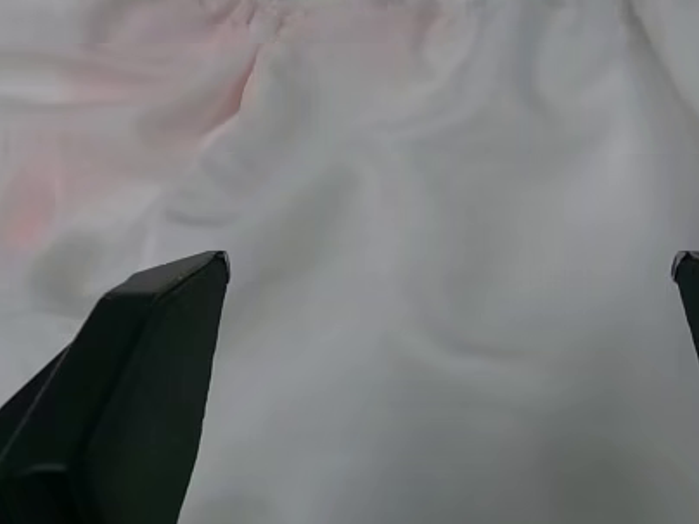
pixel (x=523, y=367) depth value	6.4 inches
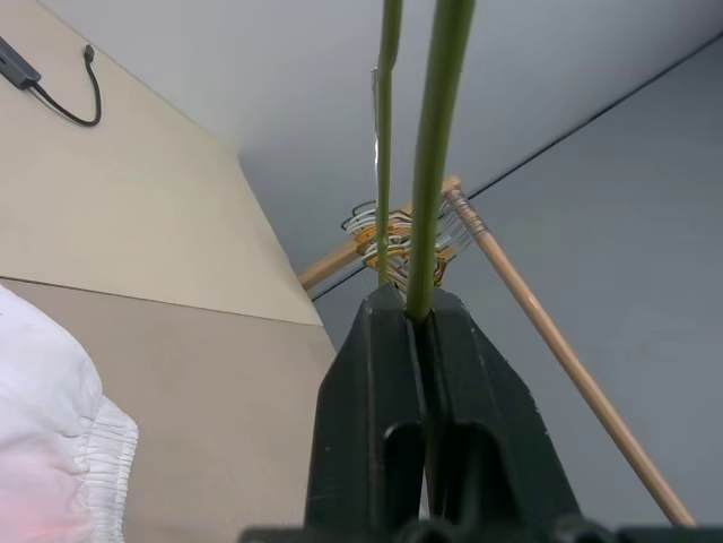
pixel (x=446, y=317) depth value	2.9 inches
